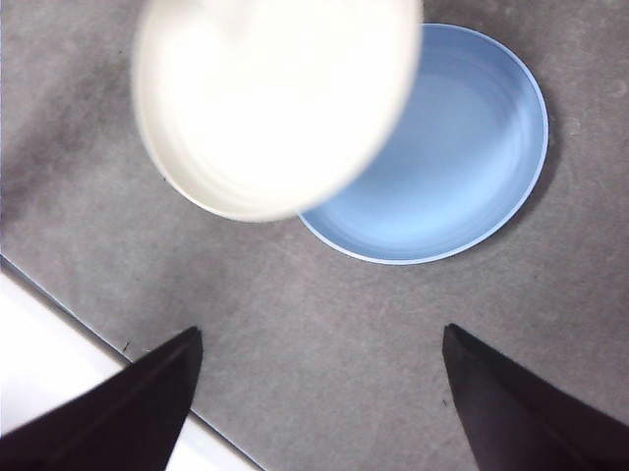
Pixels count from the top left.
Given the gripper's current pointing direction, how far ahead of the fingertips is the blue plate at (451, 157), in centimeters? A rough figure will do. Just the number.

24

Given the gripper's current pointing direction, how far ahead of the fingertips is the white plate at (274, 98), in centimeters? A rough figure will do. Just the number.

19

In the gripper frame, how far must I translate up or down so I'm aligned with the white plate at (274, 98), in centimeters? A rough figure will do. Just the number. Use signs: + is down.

-5

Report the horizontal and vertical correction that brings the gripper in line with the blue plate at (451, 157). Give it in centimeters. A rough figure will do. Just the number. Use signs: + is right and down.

(+10, +0)

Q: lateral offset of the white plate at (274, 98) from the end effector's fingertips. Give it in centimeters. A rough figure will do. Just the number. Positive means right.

-3

